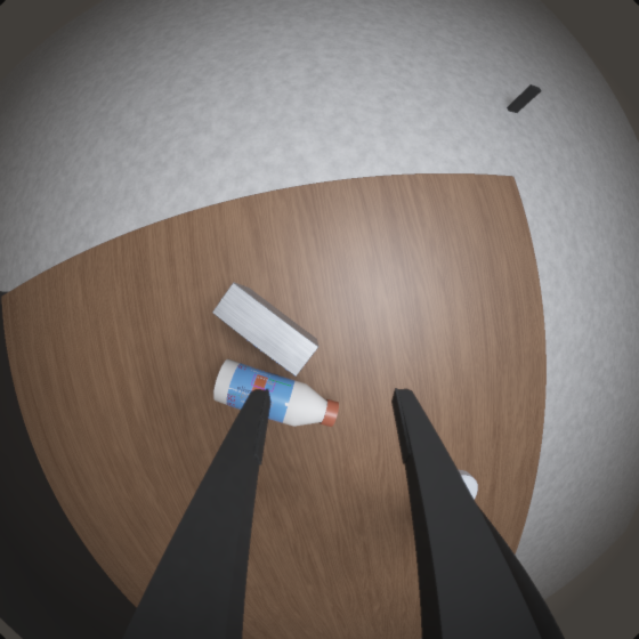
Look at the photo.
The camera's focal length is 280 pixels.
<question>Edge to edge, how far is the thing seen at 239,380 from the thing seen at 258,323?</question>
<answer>16 millimetres</answer>
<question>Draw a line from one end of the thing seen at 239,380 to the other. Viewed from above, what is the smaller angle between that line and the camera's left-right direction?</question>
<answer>17 deg</answer>
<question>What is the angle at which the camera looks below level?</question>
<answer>87 deg</answer>
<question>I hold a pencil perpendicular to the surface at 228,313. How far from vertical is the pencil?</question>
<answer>0 deg</answer>
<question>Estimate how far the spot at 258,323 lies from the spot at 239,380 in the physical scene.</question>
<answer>70 millimetres</answer>
